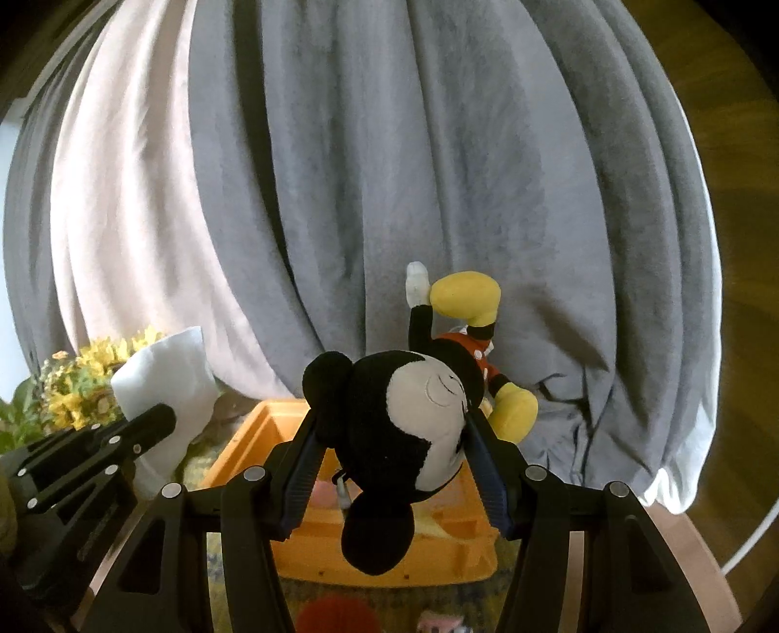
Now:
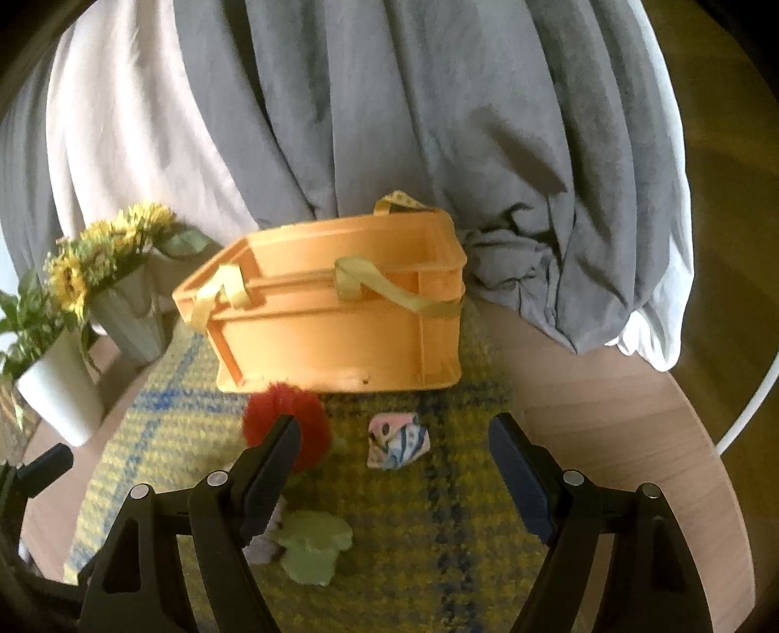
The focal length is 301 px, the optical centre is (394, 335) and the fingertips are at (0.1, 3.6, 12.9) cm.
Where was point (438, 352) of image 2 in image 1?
[479, 553]
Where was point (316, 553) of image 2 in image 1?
out of view
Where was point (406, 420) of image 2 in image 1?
[454, 623]
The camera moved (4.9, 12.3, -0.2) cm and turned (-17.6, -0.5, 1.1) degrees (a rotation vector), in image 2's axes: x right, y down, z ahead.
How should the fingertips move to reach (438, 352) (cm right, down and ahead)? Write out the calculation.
Same point in image 1: (479, 553)
Lens distortion: too large to triangulate
Depth: about 29.7 cm
Right of the camera = (x - centre x) * depth / focal length = (438 - 394) * 29.7 / 301 = 4.3 cm
Down from the camera = (y - centre y) * depth / focal length = (352 - 335) * 29.7 / 301 = 1.7 cm
From the fingertips = (right, down, depth) - fingertips = (4.3, 1.7, 29.7) - (0.1, 3.6, 12.9) = (4.2, -1.9, 16.8) cm
Between the fingers? no
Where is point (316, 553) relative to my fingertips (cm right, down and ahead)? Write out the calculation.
Same point in image 1: out of view, so can't triangulate
Depth: about 15.4 cm
Right of the camera: about -5.1 cm
Down from the camera: about 14.2 cm
From the fingertips = (right, down, depth) - fingertips = (-5.1, 14.2, 15.4) - (0.1, 3.6, 12.9) = (-5.2, 10.6, 2.5) cm
Between the fingers? no
